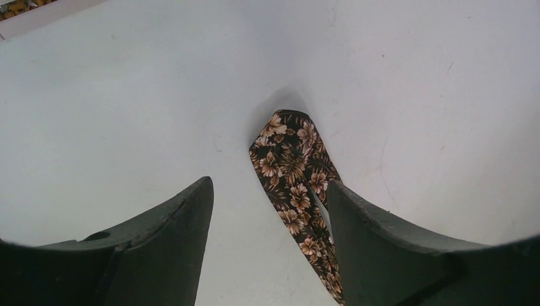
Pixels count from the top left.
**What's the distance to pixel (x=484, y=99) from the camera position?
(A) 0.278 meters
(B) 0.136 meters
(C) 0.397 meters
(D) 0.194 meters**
(C)

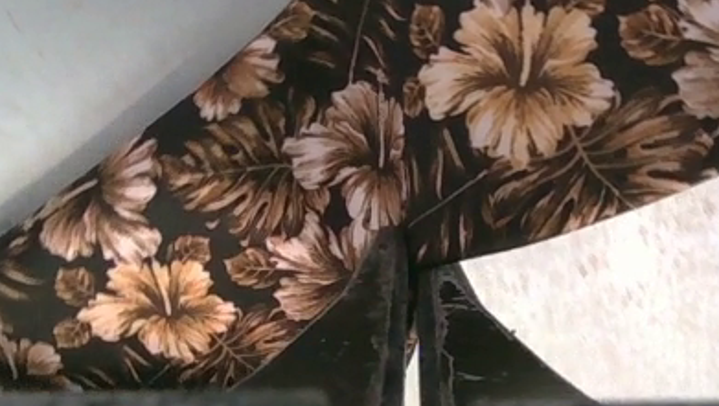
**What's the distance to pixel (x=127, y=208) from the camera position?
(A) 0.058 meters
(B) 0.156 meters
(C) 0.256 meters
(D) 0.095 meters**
(B)

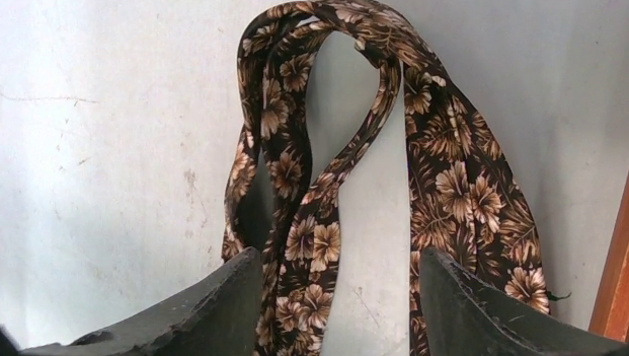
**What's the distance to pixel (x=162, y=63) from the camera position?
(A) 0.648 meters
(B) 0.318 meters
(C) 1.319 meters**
(B)

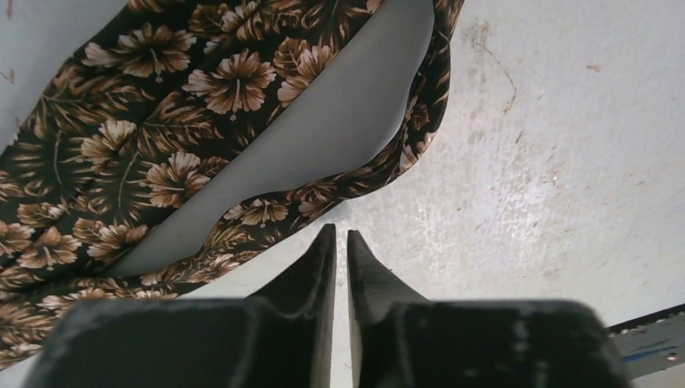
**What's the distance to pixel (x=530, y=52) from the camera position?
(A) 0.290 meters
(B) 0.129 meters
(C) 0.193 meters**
(B)

